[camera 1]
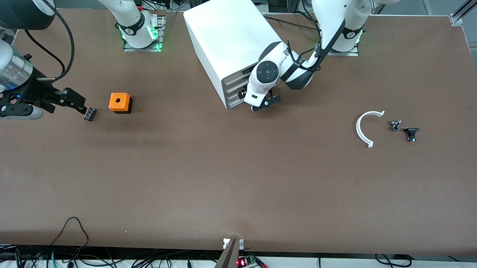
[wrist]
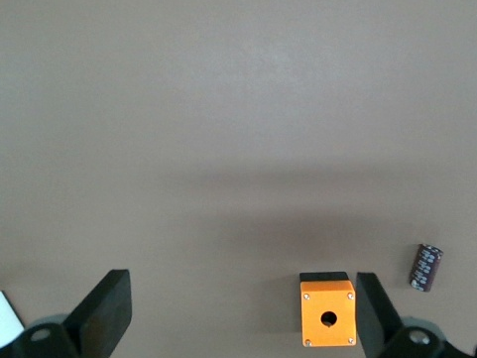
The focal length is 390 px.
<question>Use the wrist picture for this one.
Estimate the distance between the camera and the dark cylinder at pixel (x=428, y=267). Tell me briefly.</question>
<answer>The dark cylinder at pixel (x=428, y=267) sits about 21 in away.</answer>
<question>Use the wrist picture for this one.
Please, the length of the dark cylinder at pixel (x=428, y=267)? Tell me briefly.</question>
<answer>Roughly 3 in.</answer>
